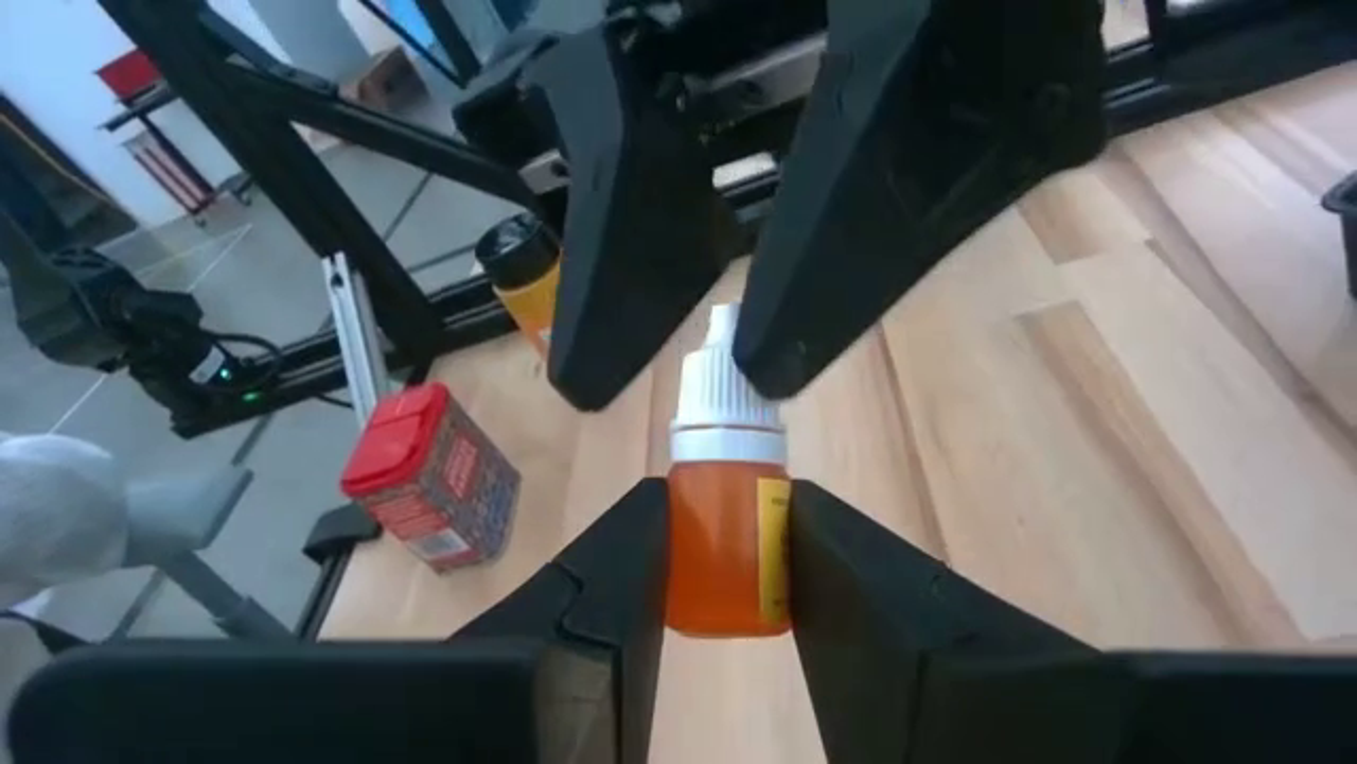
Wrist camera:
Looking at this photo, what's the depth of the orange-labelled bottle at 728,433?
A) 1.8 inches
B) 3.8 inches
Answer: B
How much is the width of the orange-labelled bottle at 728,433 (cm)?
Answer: 1.6 centimetres
